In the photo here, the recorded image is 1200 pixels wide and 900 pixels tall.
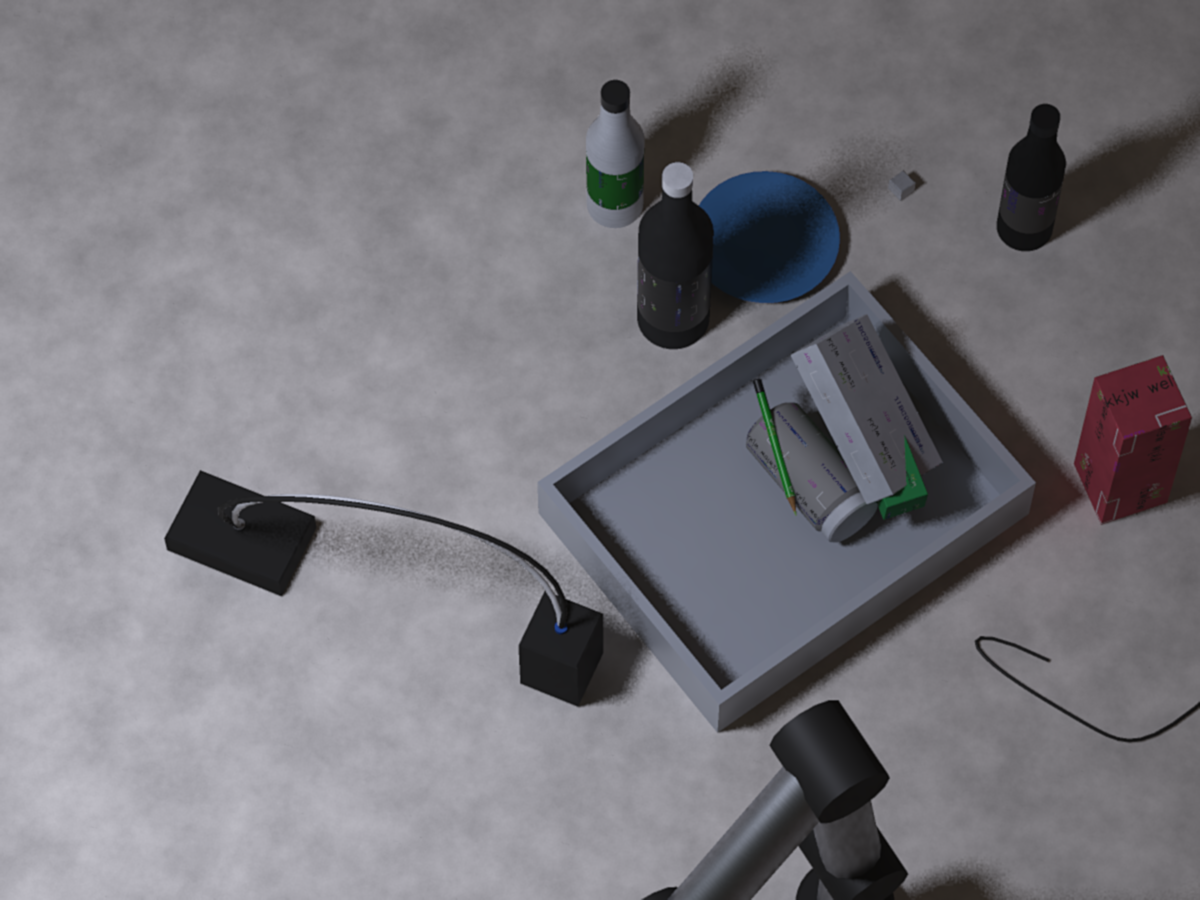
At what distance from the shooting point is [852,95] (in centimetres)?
441.3

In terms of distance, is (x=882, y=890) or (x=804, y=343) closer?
(x=882, y=890)

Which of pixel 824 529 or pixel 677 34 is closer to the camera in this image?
pixel 824 529

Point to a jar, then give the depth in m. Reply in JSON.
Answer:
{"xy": [812, 472], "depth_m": 4.143}

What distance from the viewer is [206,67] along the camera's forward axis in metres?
4.43

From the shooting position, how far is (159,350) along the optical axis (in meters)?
4.28

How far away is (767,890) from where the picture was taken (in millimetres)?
4028

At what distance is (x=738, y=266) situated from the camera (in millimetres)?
4319

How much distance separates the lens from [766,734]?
409.8cm

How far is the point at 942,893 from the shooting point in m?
4.03

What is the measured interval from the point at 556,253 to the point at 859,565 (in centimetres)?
47.4

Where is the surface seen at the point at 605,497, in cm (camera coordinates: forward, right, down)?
(420.6, 0.6, 4.8)

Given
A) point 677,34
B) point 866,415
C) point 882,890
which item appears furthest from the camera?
point 677,34

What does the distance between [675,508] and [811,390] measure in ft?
0.65

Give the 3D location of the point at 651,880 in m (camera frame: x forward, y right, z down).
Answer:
(4.032, 0.050, 0.421)

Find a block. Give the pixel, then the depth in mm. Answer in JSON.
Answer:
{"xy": [901, 185], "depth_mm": 4343}

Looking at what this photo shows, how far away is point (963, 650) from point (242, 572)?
2.392ft

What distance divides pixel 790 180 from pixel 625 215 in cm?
18.0

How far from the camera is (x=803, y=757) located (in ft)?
11.66
